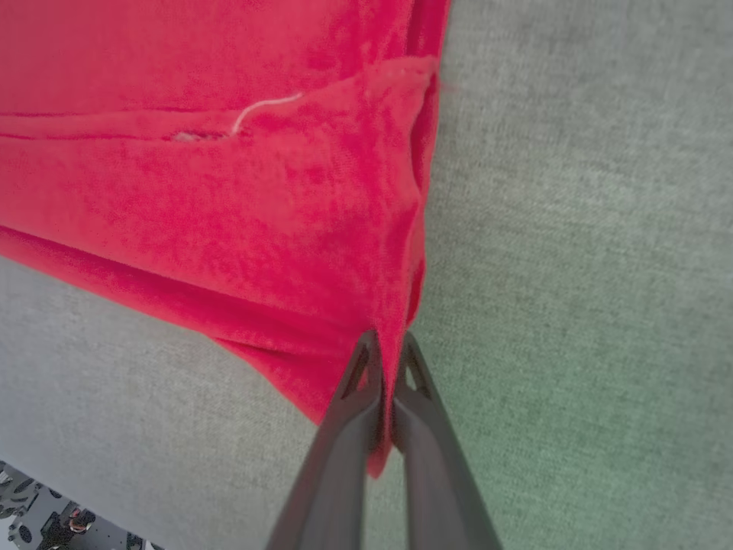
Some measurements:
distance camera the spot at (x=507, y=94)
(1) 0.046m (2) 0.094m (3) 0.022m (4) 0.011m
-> 2
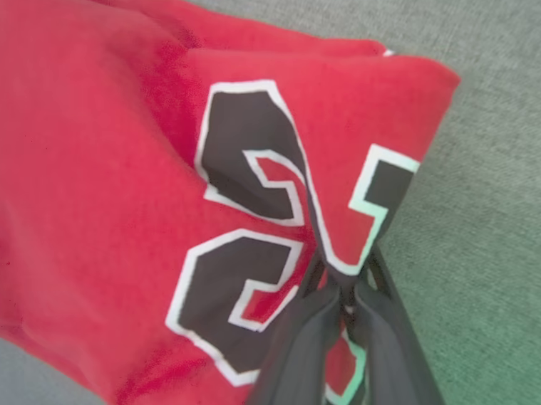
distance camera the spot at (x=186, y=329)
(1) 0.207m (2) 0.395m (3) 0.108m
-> 3
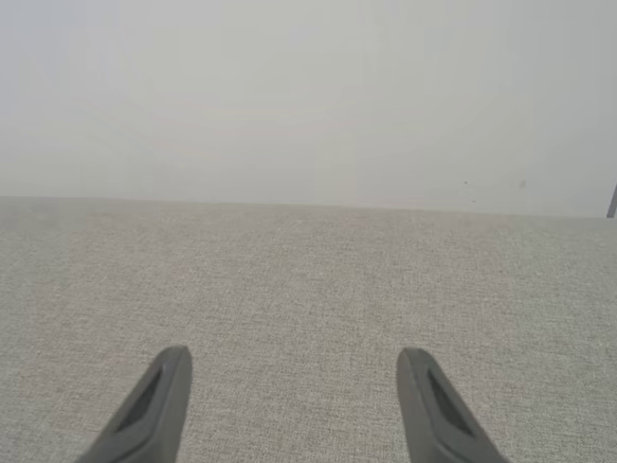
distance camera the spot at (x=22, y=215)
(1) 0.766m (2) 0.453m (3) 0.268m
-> 2
